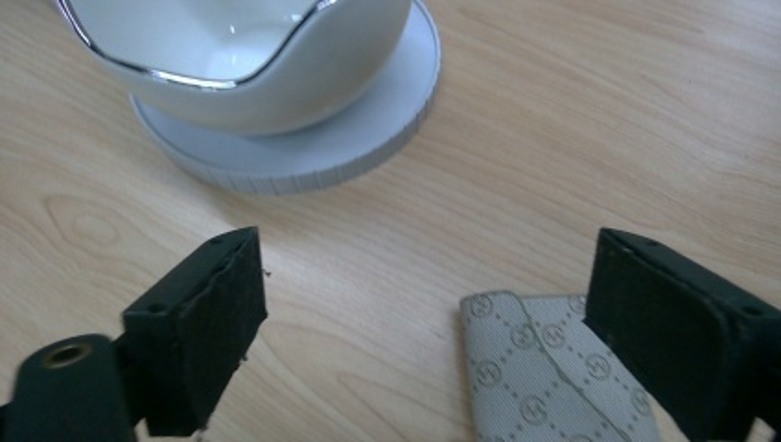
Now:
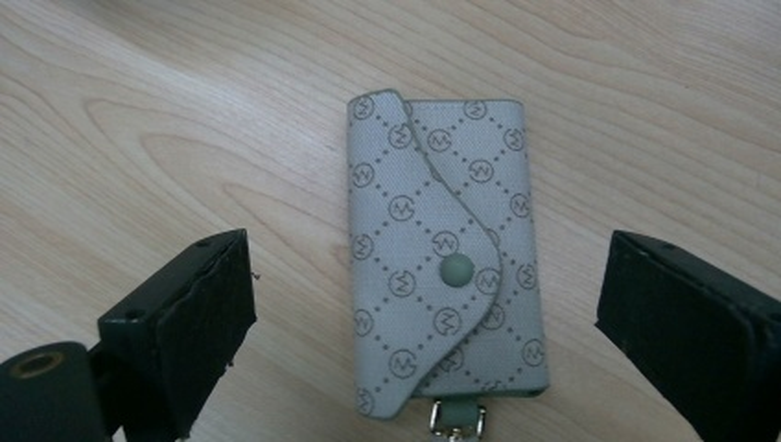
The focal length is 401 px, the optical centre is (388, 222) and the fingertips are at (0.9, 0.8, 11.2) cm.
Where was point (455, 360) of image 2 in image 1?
out of view
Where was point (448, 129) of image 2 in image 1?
[559, 324]
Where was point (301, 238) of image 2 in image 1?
[416, 431]
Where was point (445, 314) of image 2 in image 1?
out of view
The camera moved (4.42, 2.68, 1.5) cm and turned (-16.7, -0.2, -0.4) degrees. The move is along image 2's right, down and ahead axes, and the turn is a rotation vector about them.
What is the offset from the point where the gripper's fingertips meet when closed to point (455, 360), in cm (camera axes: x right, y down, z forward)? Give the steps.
Same point in image 1: out of view, so can't triangulate
Depth: about 12.5 cm
Right of the camera = (x - centre x) * depth / focal length = (455 - 388) * 12.5 / 401 = 2.1 cm
Down from the camera = (y - centre y) * depth / focal length = (360 - 222) * 12.5 / 401 = 4.3 cm
Offset = (right, down, depth) - fingertips = (2.1, 4.3, 12.5) - (0.9, 0.8, 11.2) = (1.2, 3.5, 1.3) cm
Between the fingers? no
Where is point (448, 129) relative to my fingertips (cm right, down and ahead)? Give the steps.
Same point in image 1: (559, 324)
Lens distortion: small
Corrected for the turn = (559, 324) rotated by (16.7, 0.2, 0.4) degrees = (555, 206)
Parallax in x = 555 - 448 = 107 px
Pixels from centre = 555 - 388 = 167 px
Depth = (focal length * move right - pixels from centre * move ahead) / parallax = (401 * 4.42 - 167 * 1.5) / 107 = (1772.42 - 250.5) / 107 = 1521.92 / 107 = 14.2 cm
Right of the camera = (x - centre x) * depth / focal length = (448 - 388) * 14.2 / 401 = 2.1 cm
Down from the camera = (y - centre y) * depth / focal length = (129 - 222) * 14.2 / 401 = -3.3 cm
Offset = (right, down, depth) - fingertips = (2.1, -3.3, 14.2) - (0.9, 0.8, 11.2) = (1.2, -4.1, 3.0) cm
Between the fingers? no
